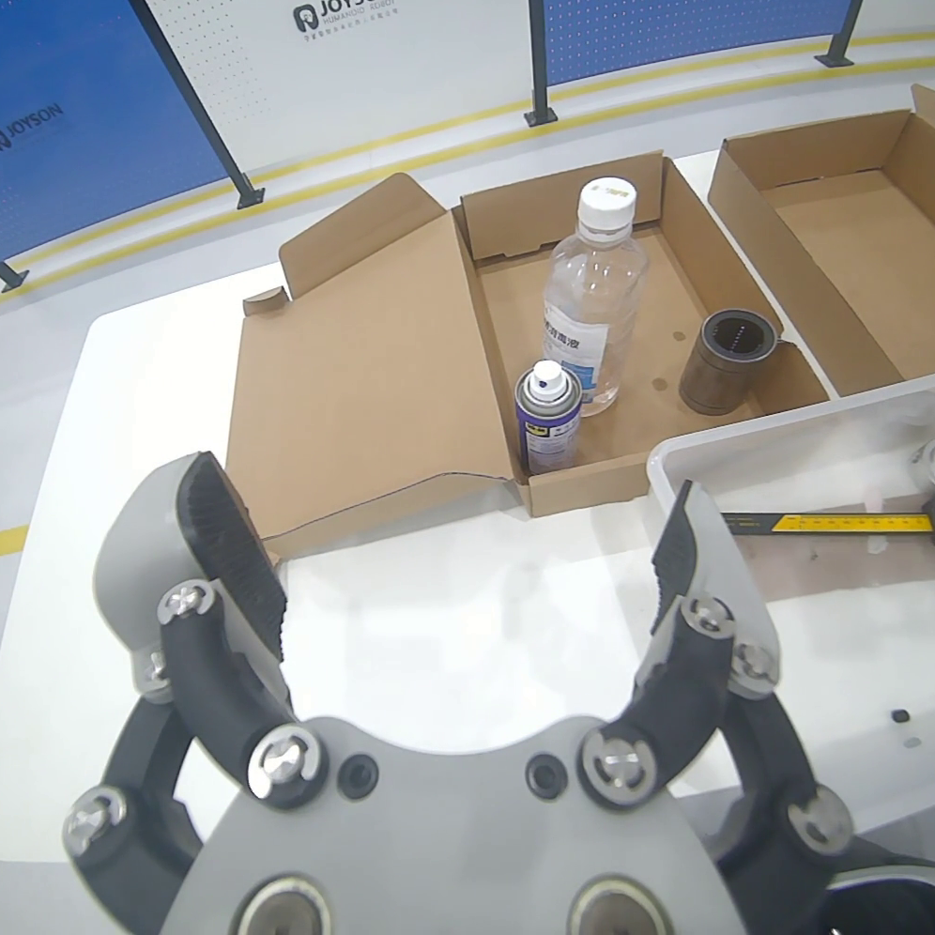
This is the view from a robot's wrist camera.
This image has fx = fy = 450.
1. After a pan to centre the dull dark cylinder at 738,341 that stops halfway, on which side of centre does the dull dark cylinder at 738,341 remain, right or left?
right
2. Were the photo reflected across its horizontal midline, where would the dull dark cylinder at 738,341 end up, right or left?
right
